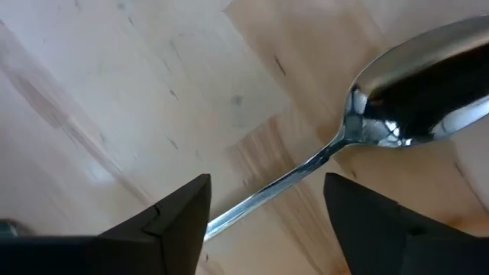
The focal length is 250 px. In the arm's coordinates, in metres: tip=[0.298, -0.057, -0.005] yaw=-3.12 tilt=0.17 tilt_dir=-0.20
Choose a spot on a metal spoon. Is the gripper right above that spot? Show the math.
Metal spoon: at (367, 137)
Going straight down, the gripper lands at: (271, 171)
Error right in the picture ≈ 0.038 m
Error up in the picture ≈ 0.023 m
Picture right, in the arm's axes = (cos(yaw), sin(yaw)) = (cos(-3.12), sin(-3.12)) = (-1.000, -0.022)
Picture up, in the arm's axes = (-sin(yaw), cos(yaw)) = (0.022, -1.000)
Move = error right × picture right + error up × picture up = 0.038 × (-1.000, -0.022) + 0.023 × (0.022, -1.000) = (-0.037, -0.024) m
Goal = tip + move = (0.298, -0.057) + (-0.037, -0.024) = (0.261, -0.081) m
Distance to move = √((-0.037)² + (-0.024)²) = 0.044 m
Lined up (within 0.02 m)? 0.044 ≥ 0.02, so no
